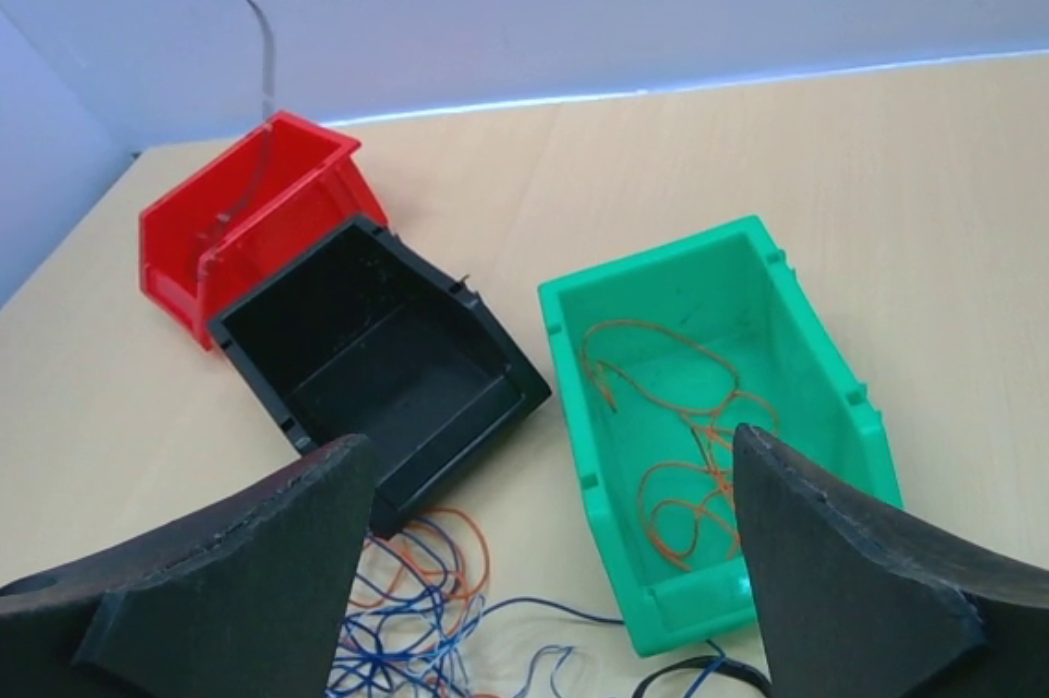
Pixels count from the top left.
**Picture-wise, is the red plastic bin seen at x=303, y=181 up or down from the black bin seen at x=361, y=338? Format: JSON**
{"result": "up"}

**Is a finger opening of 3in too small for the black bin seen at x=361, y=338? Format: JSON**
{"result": true}

